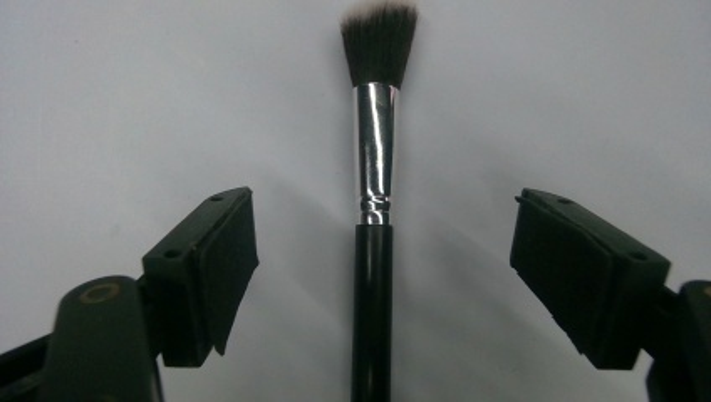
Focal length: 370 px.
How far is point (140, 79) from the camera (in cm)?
13.3
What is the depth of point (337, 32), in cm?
13.6
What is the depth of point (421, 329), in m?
0.119
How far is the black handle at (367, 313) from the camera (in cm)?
10.6
